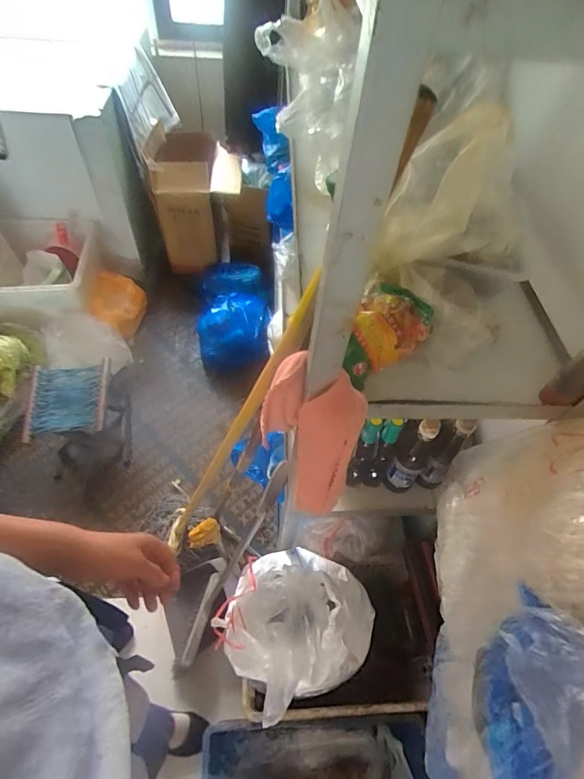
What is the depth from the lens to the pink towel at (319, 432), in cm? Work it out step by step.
Edge pixels: (342, 370), (299, 511)
Actual span parallel to the image plane ~ 21.6 cm
Span in pixels = sqrt((342 - 299)**2 + (511 - 370)**2) = 147 px
Focal length ~ 410 px
Distance from the camera = focal length * actual span / span in pixels = 410 * 21.6 / 147 = 60.2 cm
